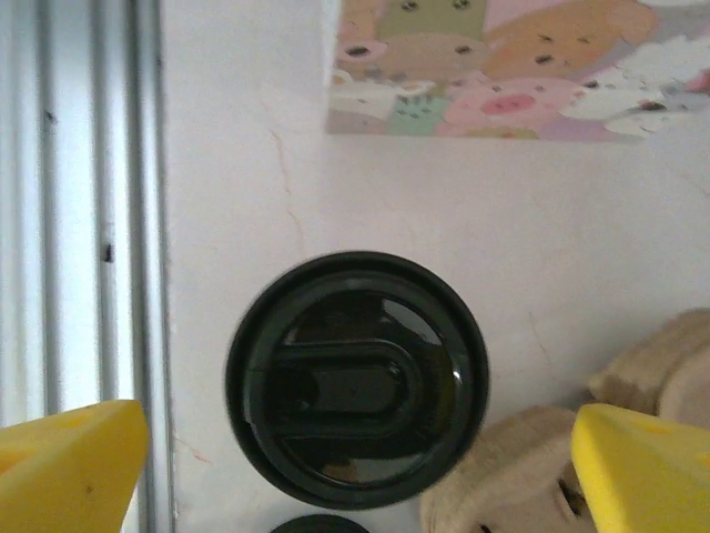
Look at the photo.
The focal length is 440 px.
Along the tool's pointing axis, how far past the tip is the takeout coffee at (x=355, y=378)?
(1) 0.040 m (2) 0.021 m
(1) 0.040 m
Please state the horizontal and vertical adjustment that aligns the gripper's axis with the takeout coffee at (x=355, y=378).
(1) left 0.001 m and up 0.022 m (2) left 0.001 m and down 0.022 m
(2) left 0.001 m and down 0.022 m
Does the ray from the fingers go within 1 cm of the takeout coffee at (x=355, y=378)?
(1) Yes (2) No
(2) No
